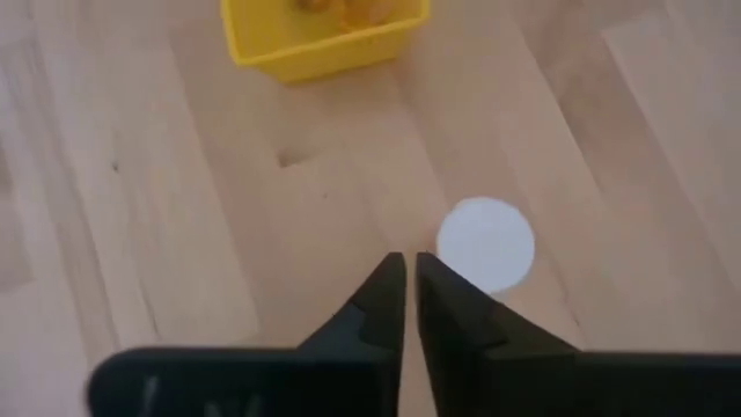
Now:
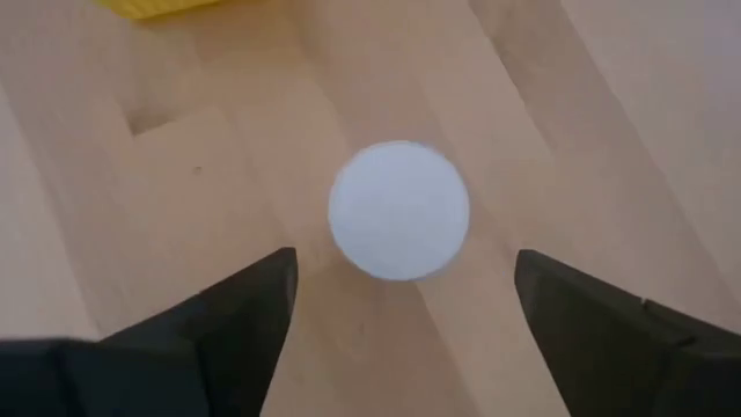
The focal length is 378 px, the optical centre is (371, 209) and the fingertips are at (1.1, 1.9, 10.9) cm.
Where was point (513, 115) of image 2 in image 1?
[572, 165]
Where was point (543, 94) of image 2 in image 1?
[600, 149]
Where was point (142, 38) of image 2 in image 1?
[289, 97]
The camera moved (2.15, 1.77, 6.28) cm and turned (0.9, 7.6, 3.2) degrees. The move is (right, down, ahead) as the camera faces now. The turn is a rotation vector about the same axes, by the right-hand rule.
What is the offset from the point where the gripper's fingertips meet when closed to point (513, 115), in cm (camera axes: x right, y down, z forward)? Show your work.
In image 1: (572, 165)
Lens distortion: small
Without the rotation = (572, 165) rotated by (-0.9, -7.6, -3.2) degrees = (509, 164)
Disparity in y = 164 - 115 = 49 px
Pixels from centre = 164 - 209 = -45 px
Depth = (focal length × move down - pixels from centre × move ahead) / disparity = (378 × 1.77 - (-45) × 6.28) / 49 = (669.06 - (-282.6)) / 49 = 951.66 / 49 = 19.4 cm
Right of the camera = (x - centre x) × depth / focal length = (513 - 371) × 19.4 / 378 = 7.3 cm
Down from the camera = (y - centre y) × depth / focal length = (115 - 209) × 19.4 / 378 = -4.8 cm
Offset = (right, down, depth) - fingertips = (7.3, -4.8, 19.4) - (1.1, 1.9, 10.9) = (6.2, -6.7, 8.5) cm
Between the fingers? no
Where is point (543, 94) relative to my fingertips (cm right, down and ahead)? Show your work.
In image 1: (600, 149)
Lens distortion: small
Without the rotation = (600, 149) rotated by (-0.9, -7.6, -3.2) degrees = (533, 148)
Disparity in y = 148 - 94 = 54 px
Pixels from centre = 148 - 209 = -61 px
Depth = (focal length × move down - pixels from centre × move ahead) / disparity = (378 × 1.77 - (-61) × 6.28) / 54 = (669.06 - (-383.08)) / 54 = 1052.14 / 54 = 19.5 cm
Right of the camera = (x - centre x) × depth / focal length = (543 - 371) × 19.5 / 378 = 8.9 cm
Down from the camera = (y - centre y) × depth / focal length = (94 - 209) × 19.5 / 378 = -5.9 cm
Offset = (right, down, depth) - fingertips = (8.9, -5.9, 19.5) - (1.1, 1.9, 10.9) = (7.8, -7.8, 8.6) cm
Between the fingers? no
